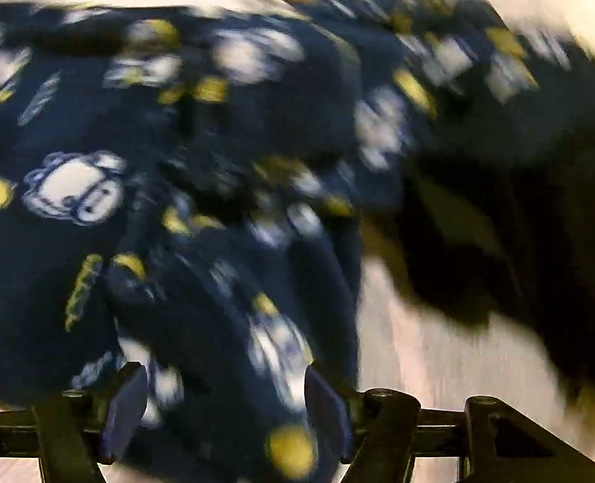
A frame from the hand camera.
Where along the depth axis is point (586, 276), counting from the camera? The camera is 0.332 m from point (586, 276).
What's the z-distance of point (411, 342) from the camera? About 0.281 m from the camera.
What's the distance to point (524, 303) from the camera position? I'd say 0.340 m.
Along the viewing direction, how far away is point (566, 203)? About 0.328 m.
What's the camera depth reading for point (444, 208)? Approximately 0.327 m.
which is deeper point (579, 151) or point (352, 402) Probably point (579, 151).
